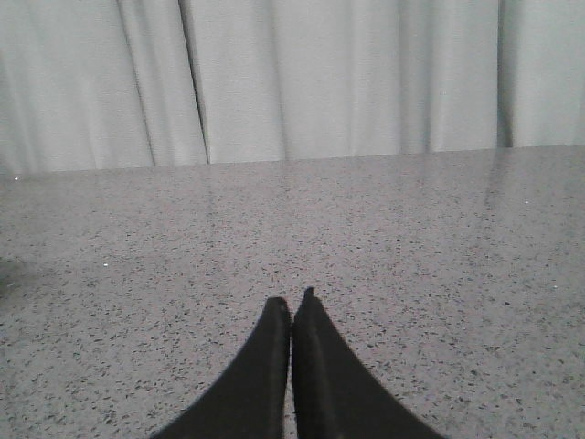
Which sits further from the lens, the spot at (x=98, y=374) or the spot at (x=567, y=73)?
The spot at (x=567, y=73).
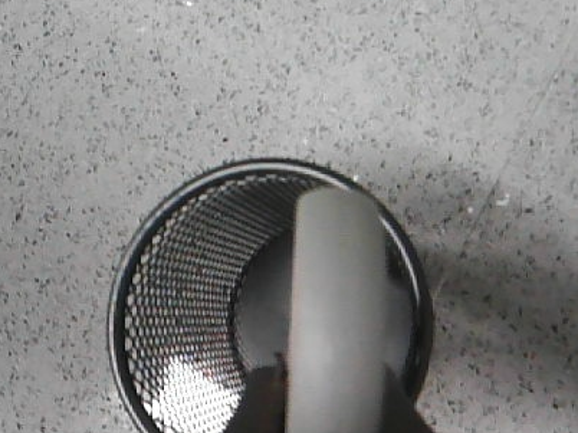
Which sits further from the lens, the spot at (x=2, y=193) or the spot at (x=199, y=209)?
The spot at (x=2, y=193).
